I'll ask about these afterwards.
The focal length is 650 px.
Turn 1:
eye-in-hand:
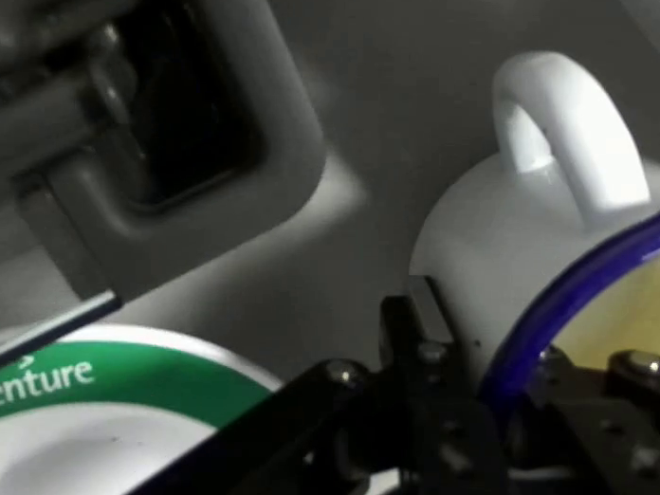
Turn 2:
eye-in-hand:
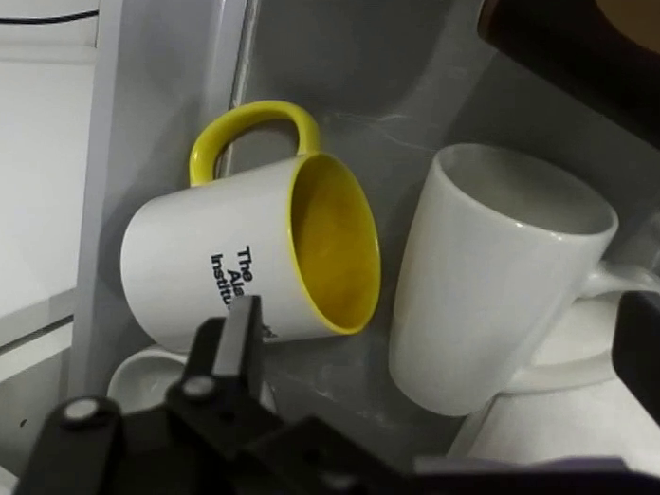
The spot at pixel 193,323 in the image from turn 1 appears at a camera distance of 19.9 centimetres.
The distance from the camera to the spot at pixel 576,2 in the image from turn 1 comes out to 19.1 centimetres.
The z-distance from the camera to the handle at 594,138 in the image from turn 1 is 12.1 centimetres.
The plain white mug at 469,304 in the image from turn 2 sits 24.5 centimetres from the camera.
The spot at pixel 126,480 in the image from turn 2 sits 10.5 centimetres from the camera.
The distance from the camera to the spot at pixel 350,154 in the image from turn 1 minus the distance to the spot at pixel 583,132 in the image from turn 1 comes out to 7.0 centimetres.
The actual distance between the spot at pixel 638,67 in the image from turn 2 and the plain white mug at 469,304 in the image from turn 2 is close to 10.0 centimetres.
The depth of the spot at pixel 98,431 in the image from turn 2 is 10.1 centimetres.
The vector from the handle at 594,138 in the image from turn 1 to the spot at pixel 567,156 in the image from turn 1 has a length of 0.6 centimetres.
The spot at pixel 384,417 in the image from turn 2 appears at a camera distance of 34.9 centimetres.
